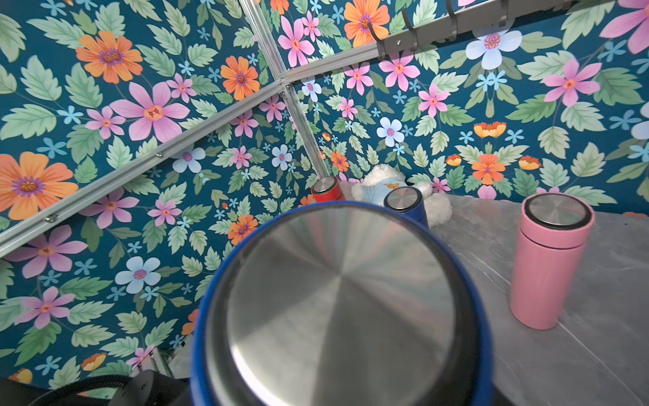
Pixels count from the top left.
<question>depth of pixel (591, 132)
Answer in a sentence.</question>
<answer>Pixel (591, 132) sits 41.1 centimetres from the camera.</answer>
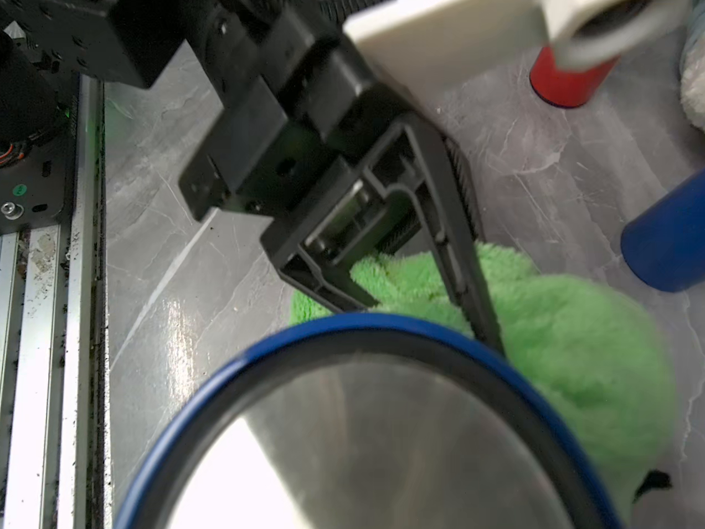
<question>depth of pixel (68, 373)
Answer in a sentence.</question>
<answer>Pixel (68, 373) sits 25.6 centimetres from the camera.</answer>
